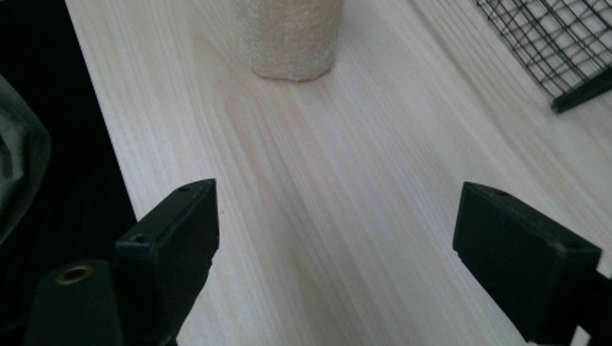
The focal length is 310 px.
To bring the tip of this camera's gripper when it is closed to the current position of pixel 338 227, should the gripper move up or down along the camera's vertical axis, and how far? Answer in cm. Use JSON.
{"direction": "down", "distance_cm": 2.0}

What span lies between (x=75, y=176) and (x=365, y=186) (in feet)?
0.87

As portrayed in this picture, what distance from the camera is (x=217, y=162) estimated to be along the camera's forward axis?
175mm

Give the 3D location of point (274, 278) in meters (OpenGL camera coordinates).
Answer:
(-0.015, -0.053, -0.159)

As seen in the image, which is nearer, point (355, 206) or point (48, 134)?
point (355, 206)

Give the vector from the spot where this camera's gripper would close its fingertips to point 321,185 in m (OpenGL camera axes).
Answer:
(0.000, 0.002, -0.059)

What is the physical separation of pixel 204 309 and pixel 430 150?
147 millimetres

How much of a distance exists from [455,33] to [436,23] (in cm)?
1.4

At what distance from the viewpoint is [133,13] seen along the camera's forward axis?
0.20 metres

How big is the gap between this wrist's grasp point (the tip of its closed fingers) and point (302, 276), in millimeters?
65

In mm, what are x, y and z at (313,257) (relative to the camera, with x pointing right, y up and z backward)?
(5, -43, -162)

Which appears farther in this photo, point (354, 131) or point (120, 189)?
point (120, 189)

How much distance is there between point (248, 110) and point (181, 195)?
108 millimetres

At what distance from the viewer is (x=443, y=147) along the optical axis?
17.8 cm

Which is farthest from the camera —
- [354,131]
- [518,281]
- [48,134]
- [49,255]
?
[48,134]

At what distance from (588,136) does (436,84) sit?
3.53 inches

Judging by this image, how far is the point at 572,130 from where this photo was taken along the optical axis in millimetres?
180

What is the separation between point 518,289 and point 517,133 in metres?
0.14

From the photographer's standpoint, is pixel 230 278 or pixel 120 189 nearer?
pixel 230 278

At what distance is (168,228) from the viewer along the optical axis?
6.9cm

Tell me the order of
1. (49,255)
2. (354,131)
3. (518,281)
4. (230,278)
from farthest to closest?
1. (49,255)
2. (354,131)
3. (230,278)
4. (518,281)

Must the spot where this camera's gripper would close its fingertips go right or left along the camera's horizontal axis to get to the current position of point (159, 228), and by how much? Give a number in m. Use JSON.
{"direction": "left", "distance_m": 0.041}

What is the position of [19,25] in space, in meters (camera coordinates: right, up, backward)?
(-0.286, 0.149, -0.313)

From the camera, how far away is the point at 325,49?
173 mm

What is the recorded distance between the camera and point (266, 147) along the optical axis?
17.8 cm

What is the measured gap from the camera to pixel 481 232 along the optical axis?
0.09m

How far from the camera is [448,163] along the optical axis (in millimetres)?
175
